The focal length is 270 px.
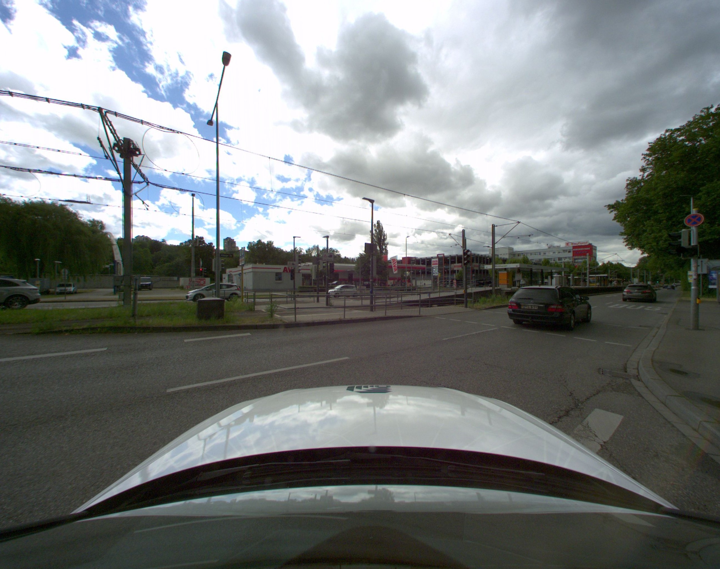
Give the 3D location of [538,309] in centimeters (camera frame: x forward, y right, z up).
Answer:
(855, 551, -83)

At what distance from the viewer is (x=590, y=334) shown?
8045 millimetres

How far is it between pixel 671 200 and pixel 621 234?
8.93 m

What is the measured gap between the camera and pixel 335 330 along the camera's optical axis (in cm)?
827

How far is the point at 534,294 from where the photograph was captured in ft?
31.5

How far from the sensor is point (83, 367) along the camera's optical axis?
4.68 m

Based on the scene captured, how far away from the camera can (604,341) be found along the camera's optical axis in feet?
23.6

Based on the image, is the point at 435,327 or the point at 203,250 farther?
the point at 203,250

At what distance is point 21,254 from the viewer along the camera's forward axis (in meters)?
40.2

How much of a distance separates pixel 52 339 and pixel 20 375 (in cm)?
331

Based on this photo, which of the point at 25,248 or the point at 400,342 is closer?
the point at 400,342

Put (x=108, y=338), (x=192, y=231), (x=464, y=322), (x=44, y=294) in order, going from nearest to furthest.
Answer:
(x=108, y=338), (x=464, y=322), (x=44, y=294), (x=192, y=231)

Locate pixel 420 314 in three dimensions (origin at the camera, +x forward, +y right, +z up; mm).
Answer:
(12339, 2544, -1419)

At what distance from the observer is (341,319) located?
31.9 ft

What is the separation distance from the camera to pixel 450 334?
7932 millimetres

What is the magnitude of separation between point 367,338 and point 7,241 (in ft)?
195

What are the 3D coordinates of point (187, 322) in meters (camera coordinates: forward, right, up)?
(8.09, -5.34, -1.19)

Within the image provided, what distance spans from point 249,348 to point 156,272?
93.7m

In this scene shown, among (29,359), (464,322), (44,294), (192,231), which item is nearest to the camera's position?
(29,359)

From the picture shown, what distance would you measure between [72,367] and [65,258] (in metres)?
53.9

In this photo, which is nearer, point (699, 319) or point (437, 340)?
point (437, 340)

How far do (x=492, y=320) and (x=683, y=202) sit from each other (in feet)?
120

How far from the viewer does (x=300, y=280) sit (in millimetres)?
48985
